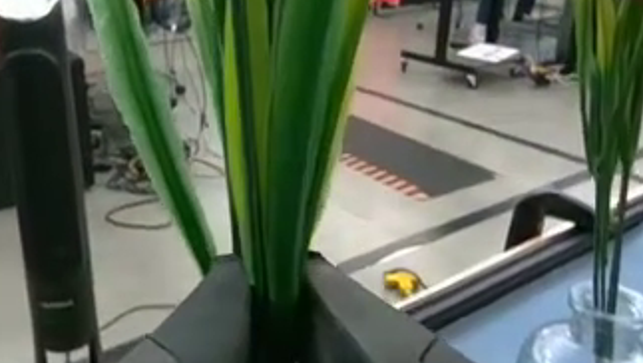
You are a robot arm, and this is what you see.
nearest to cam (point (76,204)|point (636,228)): point (636,228)
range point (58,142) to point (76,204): 0.5 feet
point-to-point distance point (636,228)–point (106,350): 4.9 feet
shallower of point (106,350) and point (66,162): point (66,162)
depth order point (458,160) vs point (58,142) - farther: point (458,160)
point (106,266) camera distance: 7.1 feet
